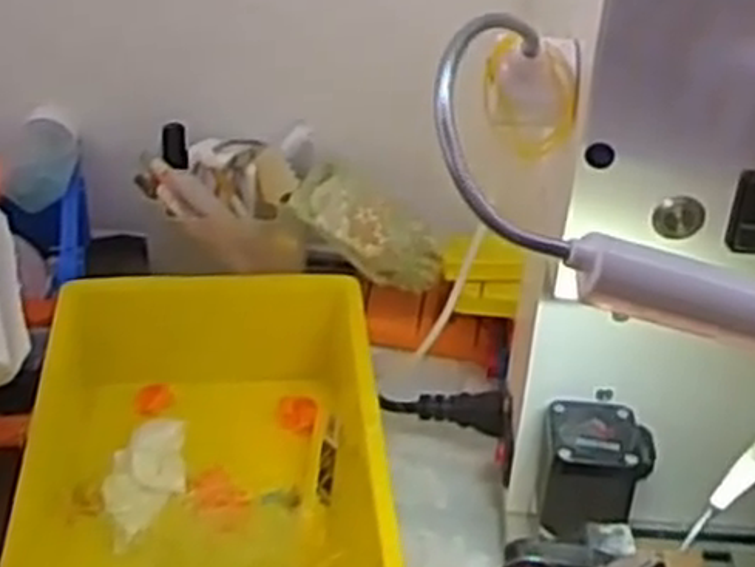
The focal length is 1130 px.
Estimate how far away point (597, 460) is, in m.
0.52
